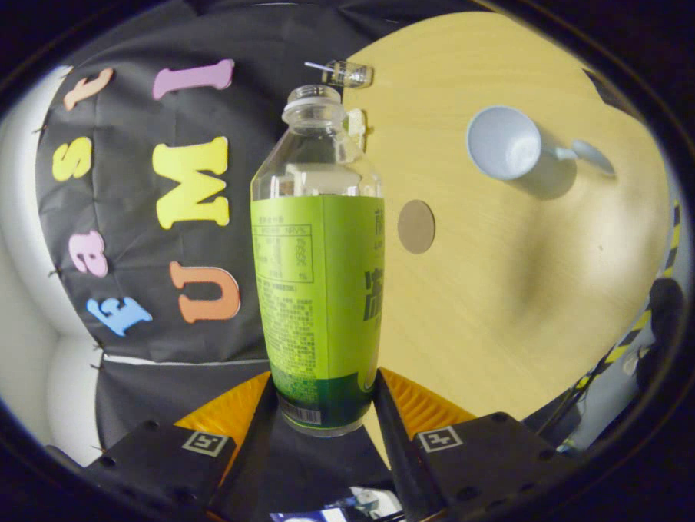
depth to the wooden table near (519, 297) - 0.245 m
camera depth of the spot at (147, 232) - 0.704 m
more distant: the small round brown coaster near (416, 227) or the spot at (131, 376) - the spot at (131, 376)
